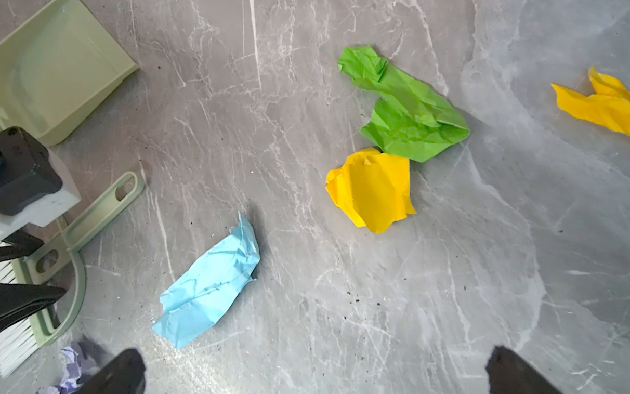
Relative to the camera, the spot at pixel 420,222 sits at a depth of 23.4 cm.
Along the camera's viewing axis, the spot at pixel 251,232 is 24.5 cm out.
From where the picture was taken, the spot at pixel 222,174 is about 27.0 cm away.
